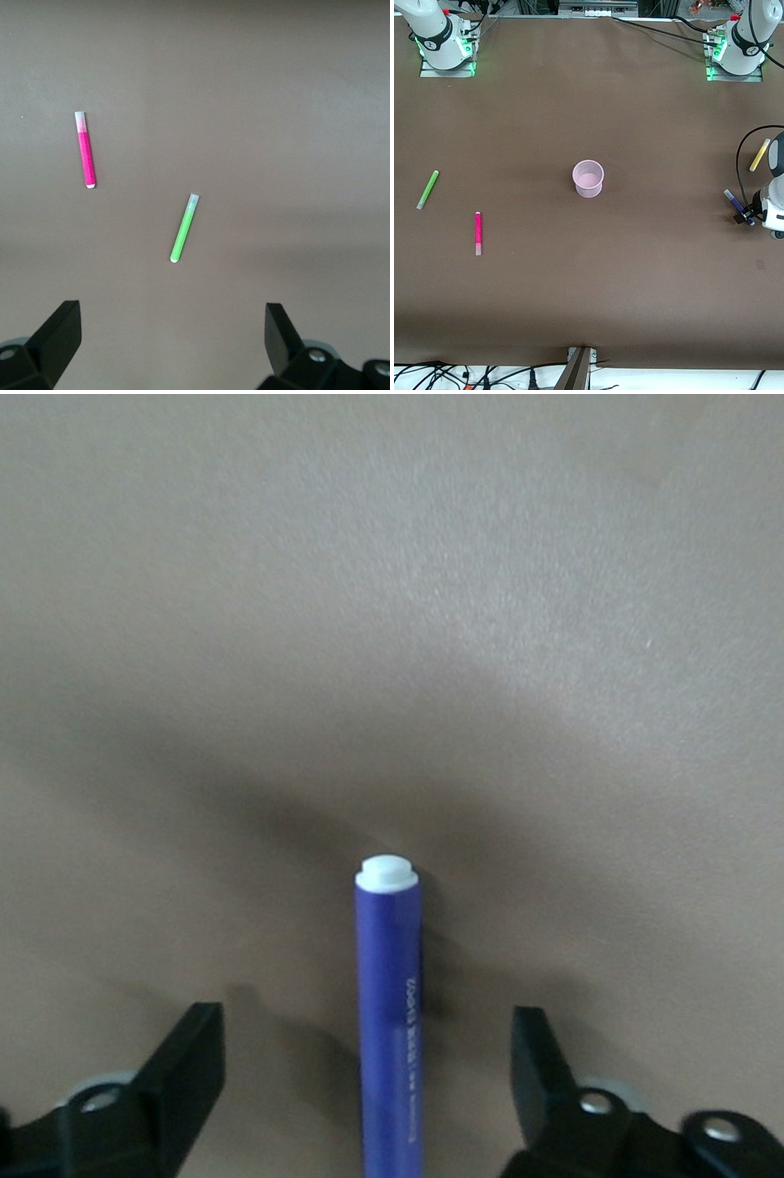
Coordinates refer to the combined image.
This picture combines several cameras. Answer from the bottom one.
Relative to the gripper's fingertips, the purple pen @ 388,1021 is positioned 6 mm to the right, 9 mm up and 14 mm back.
